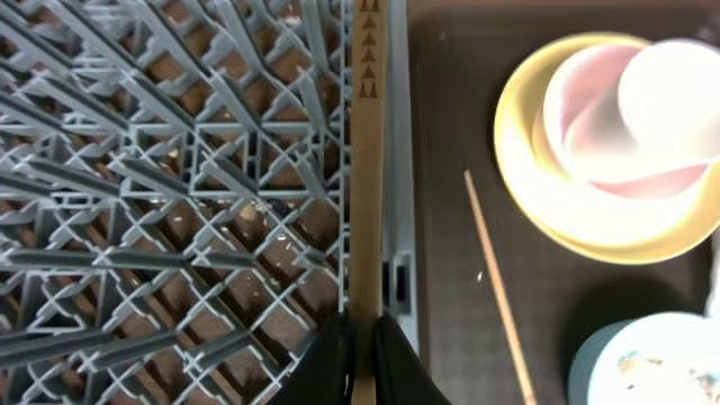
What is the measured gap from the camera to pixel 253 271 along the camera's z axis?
0.267 meters

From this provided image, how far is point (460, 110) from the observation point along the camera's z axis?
306 millimetres

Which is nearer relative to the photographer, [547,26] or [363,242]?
[363,242]

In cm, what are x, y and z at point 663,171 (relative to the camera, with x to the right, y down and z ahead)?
(18.4, -1.9, 22.1)

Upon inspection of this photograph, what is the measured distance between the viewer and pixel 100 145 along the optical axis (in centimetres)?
28.5

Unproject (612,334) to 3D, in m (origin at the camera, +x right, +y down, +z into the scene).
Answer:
(0.171, 0.090, 0.248)

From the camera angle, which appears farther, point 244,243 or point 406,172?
point 244,243

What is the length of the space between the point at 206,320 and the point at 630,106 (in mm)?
313

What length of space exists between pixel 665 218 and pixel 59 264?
42.9 cm

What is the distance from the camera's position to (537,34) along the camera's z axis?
1.052 feet

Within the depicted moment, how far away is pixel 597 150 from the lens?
0.783 feet

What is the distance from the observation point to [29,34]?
0.285m

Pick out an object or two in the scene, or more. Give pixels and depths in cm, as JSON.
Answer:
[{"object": "grey dishwasher rack", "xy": [169, 203], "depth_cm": 28.3}, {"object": "wooden chopstick", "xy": [368, 169], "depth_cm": 8.6}]

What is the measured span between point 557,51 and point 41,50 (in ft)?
1.366

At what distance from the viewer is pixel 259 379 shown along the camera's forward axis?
25.9cm

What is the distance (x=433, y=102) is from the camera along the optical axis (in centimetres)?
30.8

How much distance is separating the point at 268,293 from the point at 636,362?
268 mm
